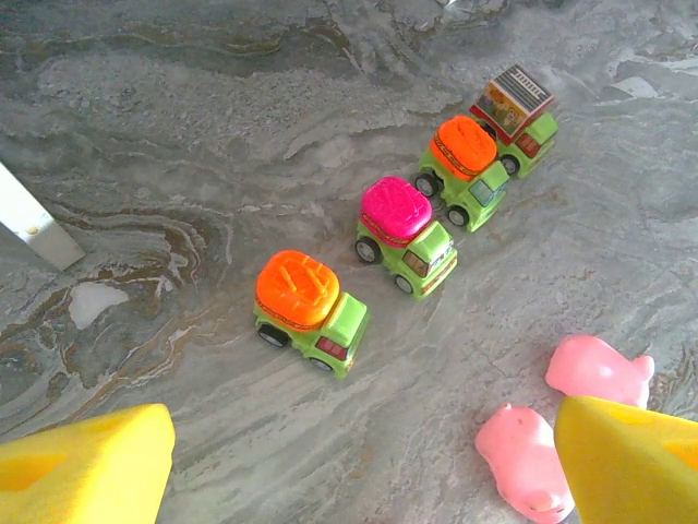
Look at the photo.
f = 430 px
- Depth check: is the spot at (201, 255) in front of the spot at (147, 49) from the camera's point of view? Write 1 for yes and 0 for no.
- 1
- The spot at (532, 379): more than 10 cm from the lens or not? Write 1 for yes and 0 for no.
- 1
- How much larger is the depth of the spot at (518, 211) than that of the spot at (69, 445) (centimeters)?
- About 17 cm
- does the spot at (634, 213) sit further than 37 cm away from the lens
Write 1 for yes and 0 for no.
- 0
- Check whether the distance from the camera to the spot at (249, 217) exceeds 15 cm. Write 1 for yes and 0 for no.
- 1
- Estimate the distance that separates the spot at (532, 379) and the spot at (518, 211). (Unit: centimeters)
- About 9 cm
